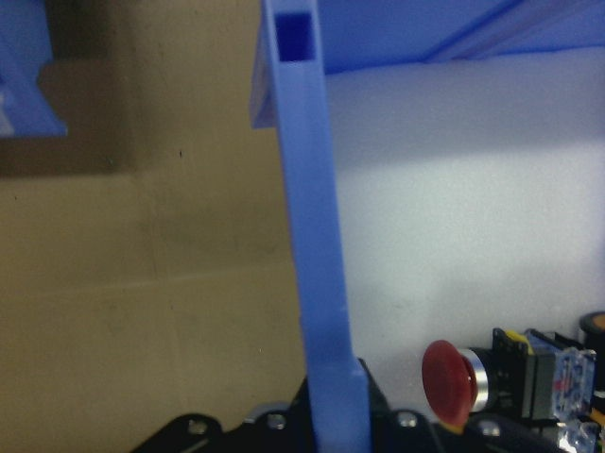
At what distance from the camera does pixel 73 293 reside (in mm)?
379

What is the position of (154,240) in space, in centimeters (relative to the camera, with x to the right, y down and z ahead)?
(-13.1, 1.2, 37.7)

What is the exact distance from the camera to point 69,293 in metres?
0.379

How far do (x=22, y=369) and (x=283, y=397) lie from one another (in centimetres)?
23.6

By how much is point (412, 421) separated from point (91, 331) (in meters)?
0.354

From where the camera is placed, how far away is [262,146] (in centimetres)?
37.2

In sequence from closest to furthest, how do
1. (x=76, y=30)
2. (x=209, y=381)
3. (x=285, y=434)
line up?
(x=285, y=434) < (x=76, y=30) < (x=209, y=381)

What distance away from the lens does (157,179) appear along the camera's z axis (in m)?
0.368

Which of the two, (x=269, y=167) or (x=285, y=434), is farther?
(x=269, y=167)

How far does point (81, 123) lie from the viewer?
0.353 m

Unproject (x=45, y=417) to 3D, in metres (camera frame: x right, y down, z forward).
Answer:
(-0.238, 0.176, 0.398)

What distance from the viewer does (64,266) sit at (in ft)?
1.227

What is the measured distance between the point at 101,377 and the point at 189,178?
200 millimetres

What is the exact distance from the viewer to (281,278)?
1.297ft

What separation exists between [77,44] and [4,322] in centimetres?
24.4

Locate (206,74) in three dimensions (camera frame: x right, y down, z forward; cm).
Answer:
(-8.1, -12.4, 35.6)

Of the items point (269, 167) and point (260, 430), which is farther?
point (269, 167)

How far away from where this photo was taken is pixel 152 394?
1.324 feet

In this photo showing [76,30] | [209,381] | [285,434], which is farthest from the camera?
[209,381]

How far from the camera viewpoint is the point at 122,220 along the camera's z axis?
37.1 cm

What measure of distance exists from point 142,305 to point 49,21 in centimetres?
24.0

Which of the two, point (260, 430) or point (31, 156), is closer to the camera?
point (260, 430)

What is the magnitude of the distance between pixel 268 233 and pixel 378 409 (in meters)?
0.275
